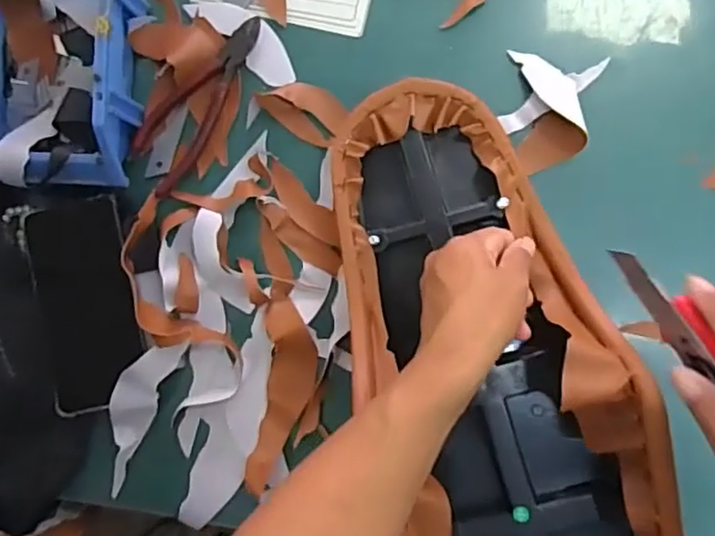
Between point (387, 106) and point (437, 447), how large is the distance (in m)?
0.237

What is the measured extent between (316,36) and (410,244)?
191 mm

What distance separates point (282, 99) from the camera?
0.487 metres

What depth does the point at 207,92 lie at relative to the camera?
1.622 feet

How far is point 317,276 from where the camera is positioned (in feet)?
1.644

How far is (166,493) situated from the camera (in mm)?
506

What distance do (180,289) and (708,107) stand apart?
44.4cm

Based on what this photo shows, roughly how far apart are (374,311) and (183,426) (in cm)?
18.9

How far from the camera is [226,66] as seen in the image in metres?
0.493

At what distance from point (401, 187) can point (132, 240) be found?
0.211m

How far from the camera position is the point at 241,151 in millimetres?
505

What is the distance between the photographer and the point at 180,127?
0.499 m

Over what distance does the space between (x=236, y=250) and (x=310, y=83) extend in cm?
15.0

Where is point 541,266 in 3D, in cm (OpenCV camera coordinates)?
(12.8, -0.3, 45.2)

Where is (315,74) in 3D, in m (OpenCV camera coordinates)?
(-0.036, -0.160, 0.502)

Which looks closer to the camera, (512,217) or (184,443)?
(512,217)

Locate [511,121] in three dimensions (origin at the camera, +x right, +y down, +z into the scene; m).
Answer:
(0.121, -0.117, 0.497)

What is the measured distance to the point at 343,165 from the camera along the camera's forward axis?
1.497 feet

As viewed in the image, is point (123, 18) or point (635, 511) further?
point (123, 18)

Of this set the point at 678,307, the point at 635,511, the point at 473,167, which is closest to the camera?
the point at 678,307

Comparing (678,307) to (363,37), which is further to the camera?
(363,37)

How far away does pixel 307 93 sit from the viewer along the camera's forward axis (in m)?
0.491

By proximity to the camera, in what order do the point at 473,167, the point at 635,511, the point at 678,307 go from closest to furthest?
the point at 678,307
the point at 635,511
the point at 473,167
